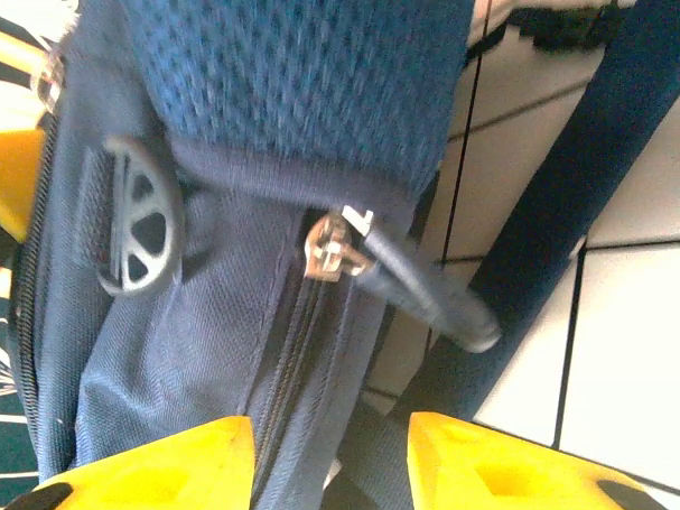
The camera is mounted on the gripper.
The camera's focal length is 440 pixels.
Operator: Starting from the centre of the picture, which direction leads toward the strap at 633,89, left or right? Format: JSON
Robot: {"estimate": "right"}
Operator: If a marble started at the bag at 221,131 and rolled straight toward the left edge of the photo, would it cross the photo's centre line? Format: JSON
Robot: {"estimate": "no"}
